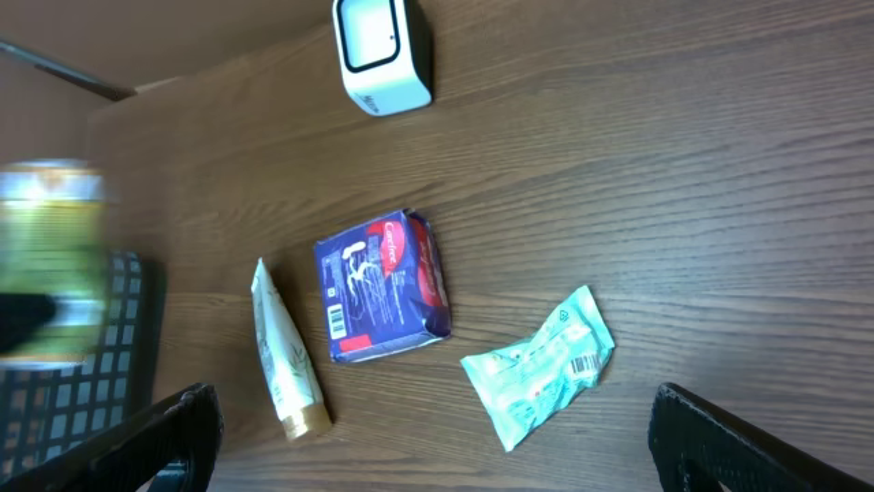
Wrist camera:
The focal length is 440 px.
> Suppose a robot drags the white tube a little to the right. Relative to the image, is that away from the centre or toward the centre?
toward the centre
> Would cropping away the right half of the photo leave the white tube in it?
yes
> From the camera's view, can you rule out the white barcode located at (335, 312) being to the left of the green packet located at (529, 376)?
no
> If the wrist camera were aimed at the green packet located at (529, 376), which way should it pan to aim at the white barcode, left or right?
left
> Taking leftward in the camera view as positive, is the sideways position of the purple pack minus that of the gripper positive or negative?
positive
